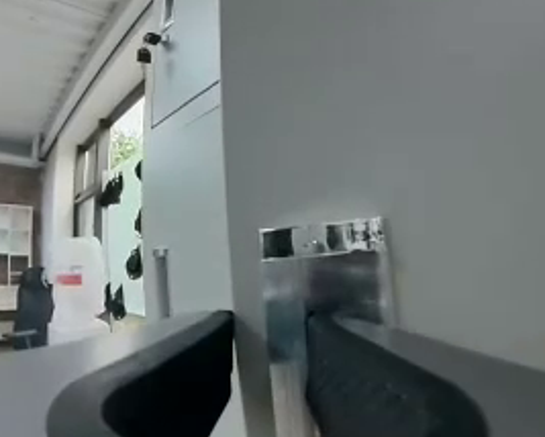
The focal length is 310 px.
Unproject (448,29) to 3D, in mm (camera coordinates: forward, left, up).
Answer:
(94, -69, 71)

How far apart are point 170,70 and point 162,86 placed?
0.095ft

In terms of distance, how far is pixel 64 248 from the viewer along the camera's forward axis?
1.56 metres

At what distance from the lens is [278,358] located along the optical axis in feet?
0.36

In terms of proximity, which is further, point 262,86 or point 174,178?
point 174,178

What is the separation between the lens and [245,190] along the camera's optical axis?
0.363 feet

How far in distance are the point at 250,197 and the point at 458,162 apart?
0.248 feet

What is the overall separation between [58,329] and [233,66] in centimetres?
188.0

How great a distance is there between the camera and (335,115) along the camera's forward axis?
0.10m

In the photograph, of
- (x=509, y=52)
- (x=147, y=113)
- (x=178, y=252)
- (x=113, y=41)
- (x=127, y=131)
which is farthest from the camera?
(x=127, y=131)

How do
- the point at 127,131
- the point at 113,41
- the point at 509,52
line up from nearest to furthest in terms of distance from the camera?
the point at 509,52 → the point at 113,41 → the point at 127,131

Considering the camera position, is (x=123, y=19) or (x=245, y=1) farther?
(x=123, y=19)

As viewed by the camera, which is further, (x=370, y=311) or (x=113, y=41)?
(x=113, y=41)

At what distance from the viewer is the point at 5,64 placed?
2.07 m

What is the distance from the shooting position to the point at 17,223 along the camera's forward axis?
3561 mm

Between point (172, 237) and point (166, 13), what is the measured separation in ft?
1.24

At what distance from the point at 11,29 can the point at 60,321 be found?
7.197ft

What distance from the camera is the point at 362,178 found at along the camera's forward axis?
0.340ft

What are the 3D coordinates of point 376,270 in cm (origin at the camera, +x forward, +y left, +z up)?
(10.3, -3.5, -1.8)

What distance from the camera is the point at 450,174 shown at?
0.322 ft

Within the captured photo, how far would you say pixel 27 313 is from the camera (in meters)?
1.98

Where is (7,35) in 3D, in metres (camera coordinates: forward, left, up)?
(1.725, 2.159, 1.359)

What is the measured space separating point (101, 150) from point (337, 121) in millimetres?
3393
